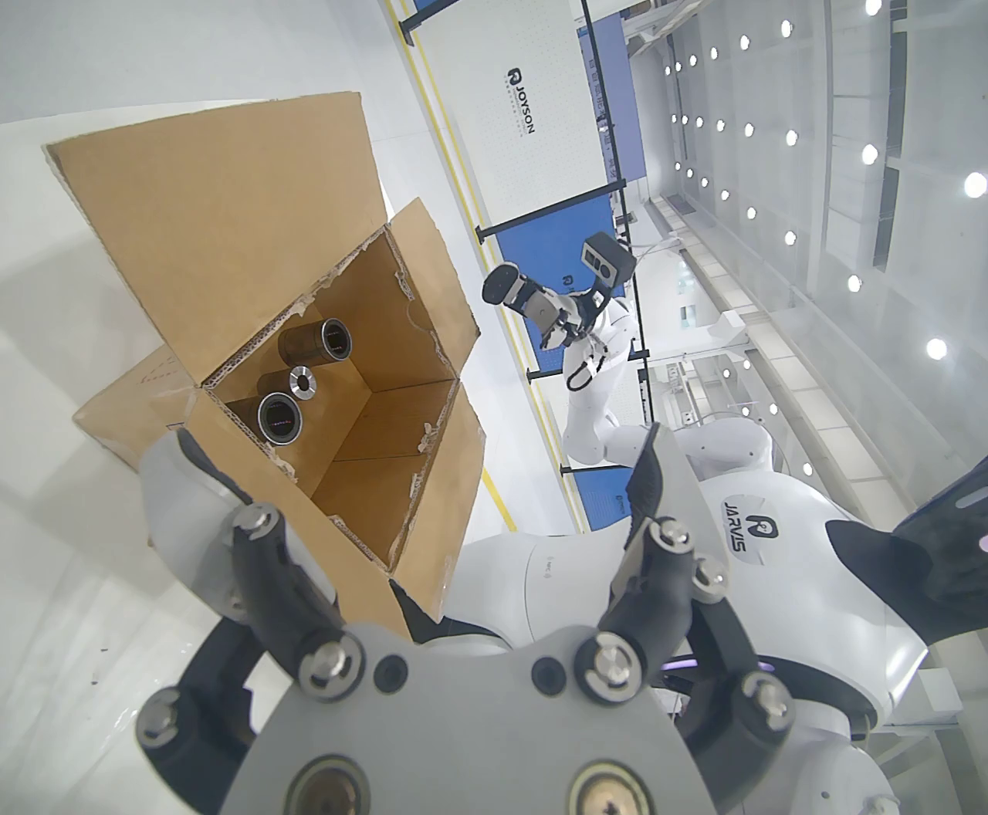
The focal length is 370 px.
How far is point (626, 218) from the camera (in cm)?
259.8
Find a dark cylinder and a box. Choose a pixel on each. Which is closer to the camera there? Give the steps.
Dark cylinder: pixel (296, 380), depth ≈ 39.6 cm
Box: pixel (241, 221), depth ≈ 21.4 cm
Depths: 21.4 < 39.6
Closer: box
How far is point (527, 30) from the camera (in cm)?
208.5
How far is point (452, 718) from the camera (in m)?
0.050
